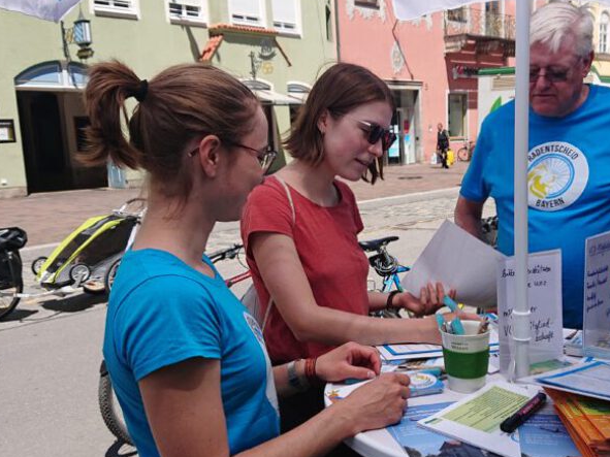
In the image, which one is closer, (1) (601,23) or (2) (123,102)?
(2) (123,102)

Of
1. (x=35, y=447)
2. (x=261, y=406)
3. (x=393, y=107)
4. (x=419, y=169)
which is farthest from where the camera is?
(x=419, y=169)

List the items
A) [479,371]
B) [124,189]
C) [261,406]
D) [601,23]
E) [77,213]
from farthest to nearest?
[601,23]
[124,189]
[77,213]
[479,371]
[261,406]

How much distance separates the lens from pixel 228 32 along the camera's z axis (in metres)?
20.9

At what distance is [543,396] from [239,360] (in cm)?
71

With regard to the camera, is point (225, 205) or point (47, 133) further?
point (47, 133)

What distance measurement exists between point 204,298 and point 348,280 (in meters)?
0.85

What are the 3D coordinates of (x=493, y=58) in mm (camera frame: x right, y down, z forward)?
(7967, -7197, 29651)

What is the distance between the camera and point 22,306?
765 centimetres

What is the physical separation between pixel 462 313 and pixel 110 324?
0.92 m

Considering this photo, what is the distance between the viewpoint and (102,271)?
7.41m

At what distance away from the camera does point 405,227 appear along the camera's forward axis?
11.6m

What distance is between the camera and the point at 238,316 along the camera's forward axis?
1395 millimetres

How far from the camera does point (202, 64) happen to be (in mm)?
1443

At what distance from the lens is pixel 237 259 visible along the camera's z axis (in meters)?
8.42

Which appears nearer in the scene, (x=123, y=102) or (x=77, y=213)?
(x=123, y=102)

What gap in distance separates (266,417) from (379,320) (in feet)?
1.97

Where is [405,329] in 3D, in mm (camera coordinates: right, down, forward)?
(279, 282, 1969)

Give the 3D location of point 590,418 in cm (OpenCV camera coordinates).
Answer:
(55, 36, 131)

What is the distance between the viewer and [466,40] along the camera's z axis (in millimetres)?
27730

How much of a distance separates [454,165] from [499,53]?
651 cm

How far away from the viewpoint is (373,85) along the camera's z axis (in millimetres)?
2125

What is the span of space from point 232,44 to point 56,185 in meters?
6.31
